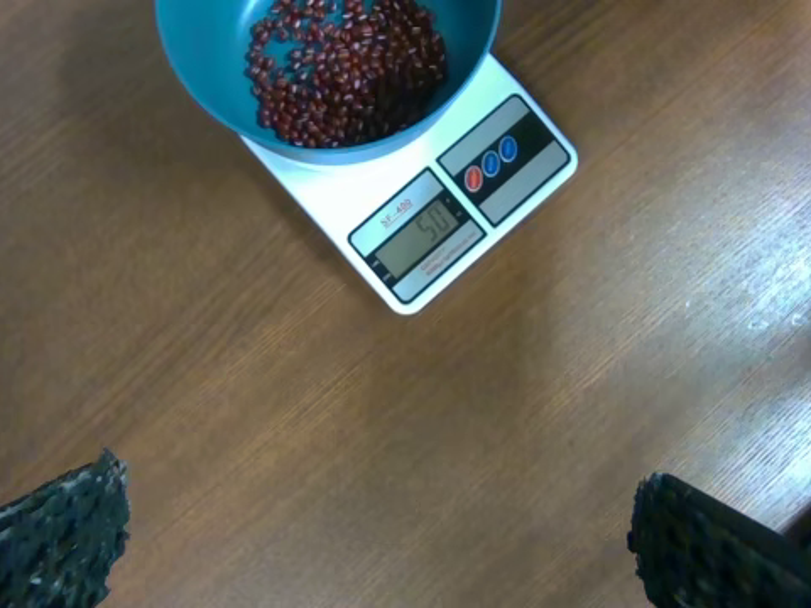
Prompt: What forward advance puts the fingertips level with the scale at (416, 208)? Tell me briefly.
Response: Still 0.256 meters.

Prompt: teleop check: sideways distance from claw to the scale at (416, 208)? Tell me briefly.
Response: About 0.016 meters to the right.

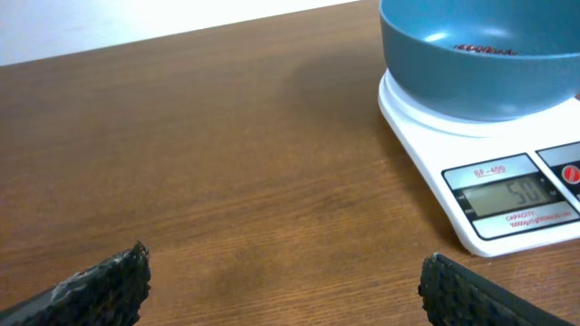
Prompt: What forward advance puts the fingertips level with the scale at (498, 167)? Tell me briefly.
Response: Still 0.118 meters.

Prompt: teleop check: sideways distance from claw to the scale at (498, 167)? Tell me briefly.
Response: About 0.152 meters to the right.

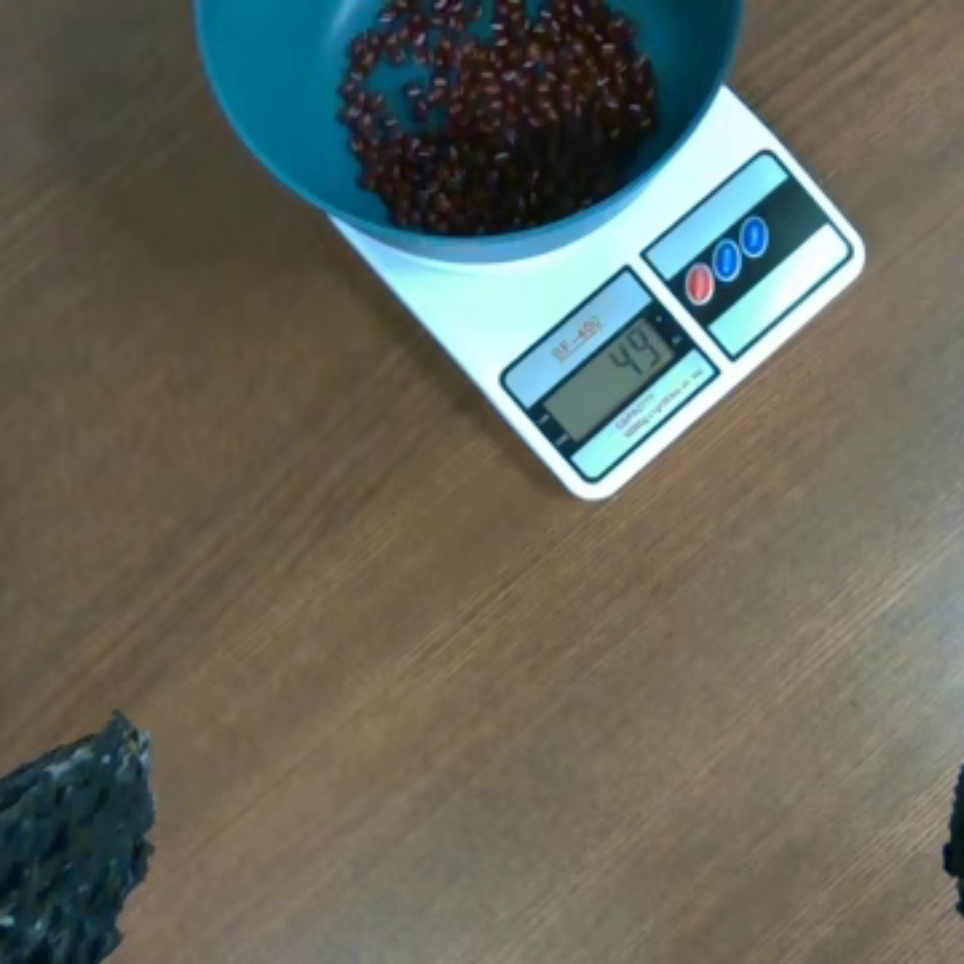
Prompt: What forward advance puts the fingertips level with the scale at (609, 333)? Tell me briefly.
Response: Still 0.256 meters.

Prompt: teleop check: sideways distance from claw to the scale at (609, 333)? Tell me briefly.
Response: About 0.016 meters to the right.

